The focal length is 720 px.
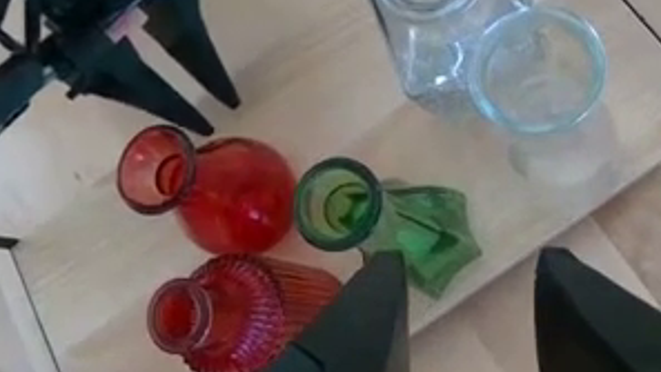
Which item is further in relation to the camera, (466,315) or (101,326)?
(101,326)

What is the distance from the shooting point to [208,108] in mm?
466

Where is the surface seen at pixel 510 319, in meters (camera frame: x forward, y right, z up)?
(0.407, 0.104, -0.076)

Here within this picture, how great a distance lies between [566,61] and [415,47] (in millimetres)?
75

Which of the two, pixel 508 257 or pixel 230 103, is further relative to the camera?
pixel 230 103

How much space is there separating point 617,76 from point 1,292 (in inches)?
17.99

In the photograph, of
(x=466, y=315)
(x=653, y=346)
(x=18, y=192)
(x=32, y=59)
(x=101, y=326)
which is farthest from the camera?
(x=18, y=192)

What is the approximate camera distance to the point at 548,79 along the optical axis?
0.247m

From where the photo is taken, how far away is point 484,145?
0.387m

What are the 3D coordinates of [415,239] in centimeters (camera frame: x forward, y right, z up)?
(35.6, 4.3, -2.6)

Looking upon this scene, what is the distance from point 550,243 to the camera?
1.330ft

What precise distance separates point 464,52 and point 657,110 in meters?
0.132

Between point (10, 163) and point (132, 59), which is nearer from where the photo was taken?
point (132, 59)

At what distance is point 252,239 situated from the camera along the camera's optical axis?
0.332 meters

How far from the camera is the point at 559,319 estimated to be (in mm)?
87

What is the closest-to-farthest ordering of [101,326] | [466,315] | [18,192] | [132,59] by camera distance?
[132,59]
[466,315]
[101,326]
[18,192]

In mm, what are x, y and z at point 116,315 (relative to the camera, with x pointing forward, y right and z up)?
(458, -130, -79)

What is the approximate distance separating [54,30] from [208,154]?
131 millimetres

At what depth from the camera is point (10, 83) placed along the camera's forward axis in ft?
1.142

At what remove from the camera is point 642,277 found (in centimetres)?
38.4

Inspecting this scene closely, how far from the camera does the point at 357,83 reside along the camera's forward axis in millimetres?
425

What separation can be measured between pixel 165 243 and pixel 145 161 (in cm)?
16.0

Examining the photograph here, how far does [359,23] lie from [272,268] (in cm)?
17.3
